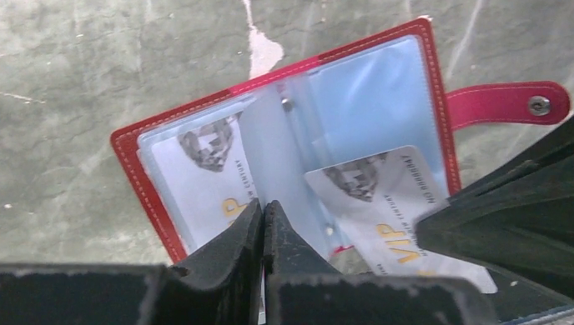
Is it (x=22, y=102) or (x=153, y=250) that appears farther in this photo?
(x=153, y=250)

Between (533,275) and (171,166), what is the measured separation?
148 millimetres

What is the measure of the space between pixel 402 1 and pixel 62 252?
205 millimetres

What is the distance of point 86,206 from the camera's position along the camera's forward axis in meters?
0.169

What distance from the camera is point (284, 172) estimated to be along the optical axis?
0.171 m

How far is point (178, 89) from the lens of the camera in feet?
0.533

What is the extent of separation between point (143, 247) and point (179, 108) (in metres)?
0.073

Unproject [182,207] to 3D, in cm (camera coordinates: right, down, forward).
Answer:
(-4.9, 2.1, 16.7)

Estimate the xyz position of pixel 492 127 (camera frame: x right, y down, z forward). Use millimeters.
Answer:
(114, -19, 201)

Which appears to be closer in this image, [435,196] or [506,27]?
[435,196]

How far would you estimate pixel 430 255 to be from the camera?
15.9 centimetres

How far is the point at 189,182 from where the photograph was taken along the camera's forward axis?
0.164 meters

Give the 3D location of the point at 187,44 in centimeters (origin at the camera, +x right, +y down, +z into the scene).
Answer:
(-4.4, -5.2, 15.8)

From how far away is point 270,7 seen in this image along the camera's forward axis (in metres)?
0.160

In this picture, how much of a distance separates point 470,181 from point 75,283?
216 mm

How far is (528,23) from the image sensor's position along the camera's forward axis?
0.618ft

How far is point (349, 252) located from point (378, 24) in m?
0.122

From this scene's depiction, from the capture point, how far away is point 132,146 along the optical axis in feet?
0.537

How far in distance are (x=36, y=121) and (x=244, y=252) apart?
4.92 inches

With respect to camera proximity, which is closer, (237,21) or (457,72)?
(237,21)

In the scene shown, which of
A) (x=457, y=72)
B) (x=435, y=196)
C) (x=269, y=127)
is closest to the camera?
(x=435, y=196)

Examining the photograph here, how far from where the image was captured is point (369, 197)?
15.3 centimetres

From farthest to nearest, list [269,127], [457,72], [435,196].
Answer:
[457,72]
[269,127]
[435,196]
